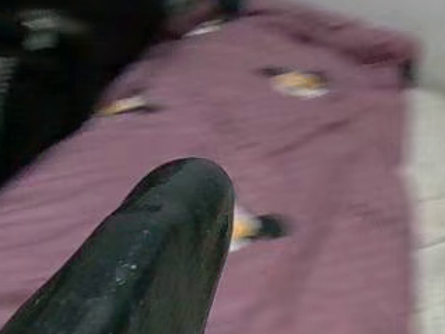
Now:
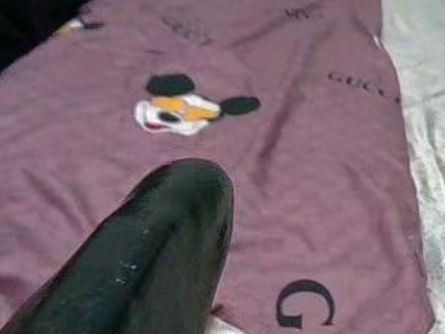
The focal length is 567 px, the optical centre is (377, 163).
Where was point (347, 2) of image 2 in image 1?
[381, 119]
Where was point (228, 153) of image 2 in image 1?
[262, 283]
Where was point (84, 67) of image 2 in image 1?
[133, 158]
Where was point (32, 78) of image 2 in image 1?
[85, 163]
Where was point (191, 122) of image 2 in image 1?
hidden
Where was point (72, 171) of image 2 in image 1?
hidden
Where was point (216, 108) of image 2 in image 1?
[248, 226]
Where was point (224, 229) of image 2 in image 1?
on the gripper
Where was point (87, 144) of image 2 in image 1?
hidden
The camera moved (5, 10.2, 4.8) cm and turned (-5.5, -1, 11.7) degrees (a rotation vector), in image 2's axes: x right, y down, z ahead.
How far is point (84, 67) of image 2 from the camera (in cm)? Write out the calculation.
In image 1: (133, 158)
Lens distortion: small
Without the rotation = (133, 158) rotated by (5.5, 1, -11.7) degrees = (143, 152)
Shift in y = 152 - 67 = 85 px
Pixels from centre = 152 - 163 = -11 px
Depth = (focal length · move down - pixels from centre · move ahead) / shift = (567 · 10.2 - (-11) · 4.8) / 85 = (5783.4 - (-52.8)) / 85 = 5836.2 / 85 = 68.7 cm
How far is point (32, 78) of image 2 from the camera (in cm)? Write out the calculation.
In image 1: (85, 163)
Lens distortion: small
Without the rotation = (85, 163) rotated by (5.5, 1, -11.7) degrees = (98, 167)
Shift in y = 167 - 78 = 89 px
Pixels from centre = 167 - 163 = 4 px
Depth = (focal length · move down - pixels from centre · move ahead) / shift = (567 · 10.2 - 4 · 4.8) / 89 = (5783.4 - 19.2) / 89 = 5764.2 / 89 = 64.8 cm
